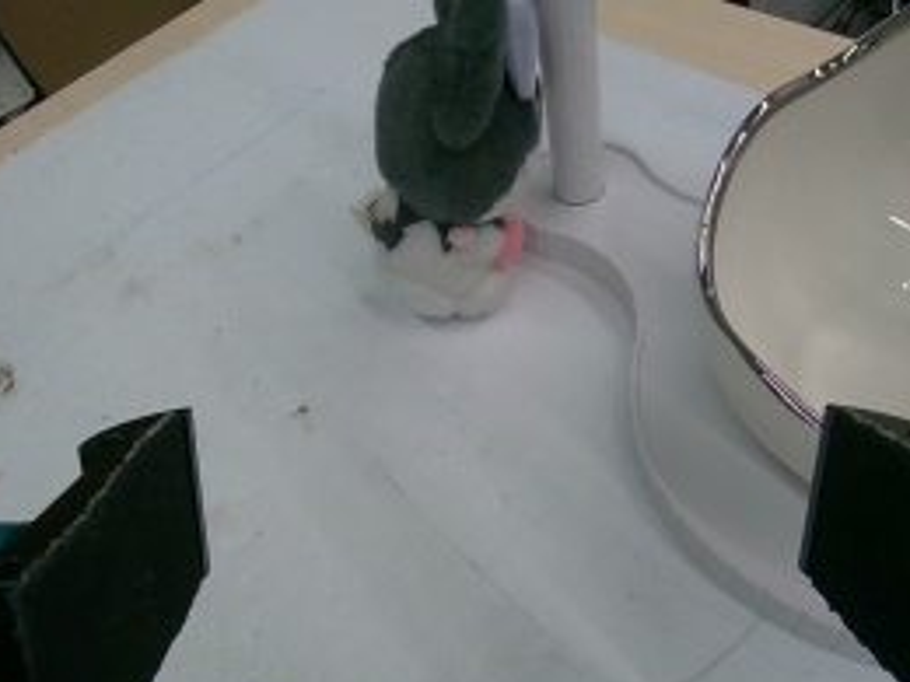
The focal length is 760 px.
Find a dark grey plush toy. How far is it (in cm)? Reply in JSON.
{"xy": [456, 92], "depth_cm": 20.8}
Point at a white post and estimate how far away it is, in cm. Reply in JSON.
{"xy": [579, 166], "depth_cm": 29.3}
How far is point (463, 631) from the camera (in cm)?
22.9
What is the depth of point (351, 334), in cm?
30.8
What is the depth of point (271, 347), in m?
0.315
